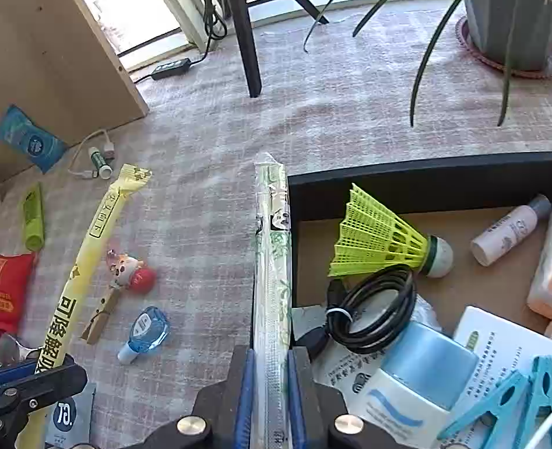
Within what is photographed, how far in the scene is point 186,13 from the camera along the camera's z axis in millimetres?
405

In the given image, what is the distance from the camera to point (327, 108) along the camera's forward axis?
0.329m

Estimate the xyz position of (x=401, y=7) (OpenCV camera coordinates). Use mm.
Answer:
(162, -286, 384)

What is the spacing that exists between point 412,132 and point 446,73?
0.091 m

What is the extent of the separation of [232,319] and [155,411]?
3.80 inches

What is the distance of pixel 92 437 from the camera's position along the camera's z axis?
0.243 metres

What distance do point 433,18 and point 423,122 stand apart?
0.188m

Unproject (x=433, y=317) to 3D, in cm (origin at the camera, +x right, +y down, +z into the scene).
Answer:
(9.1, 5.2, 18.7)

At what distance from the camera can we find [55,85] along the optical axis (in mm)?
388

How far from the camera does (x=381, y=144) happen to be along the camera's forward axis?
0.288m

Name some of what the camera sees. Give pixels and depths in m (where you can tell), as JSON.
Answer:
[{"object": "clear chopstick sleeve", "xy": [271, 253]}, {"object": "desk", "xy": [199, 224], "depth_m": 0.312}]

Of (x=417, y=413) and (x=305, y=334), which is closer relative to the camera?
(x=417, y=413)

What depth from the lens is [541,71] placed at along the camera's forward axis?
0.264m

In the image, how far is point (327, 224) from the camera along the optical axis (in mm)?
266

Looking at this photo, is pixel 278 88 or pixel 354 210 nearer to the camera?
pixel 354 210

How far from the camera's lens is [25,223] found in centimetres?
40.8

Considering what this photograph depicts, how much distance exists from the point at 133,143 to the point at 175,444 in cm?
40.8

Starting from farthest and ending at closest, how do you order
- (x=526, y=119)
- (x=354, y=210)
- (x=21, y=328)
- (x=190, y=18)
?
(x=190, y=18), (x=21, y=328), (x=526, y=119), (x=354, y=210)
